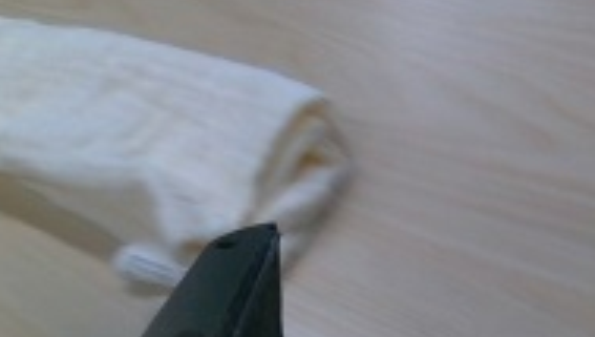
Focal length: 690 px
<question>At what distance from the camera does the spot at pixel x=199, y=184 appear in inches? No need to be exact.</question>
<answer>8 inches</answer>
<question>For this image, determine the depth of the spot at pixel x=335, y=228. (in inches) No need to be exact.</question>
<answer>8 inches</answer>
<question>I'd like the distance from the camera to the spot at pixel x=357, y=1. (in inches) No need to be exact.</question>
<answer>12 inches</answer>
<question>Let me know the depth of the spot at pixel x=303, y=102. (in inches) No need to be exact.</question>
<answer>8 inches</answer>
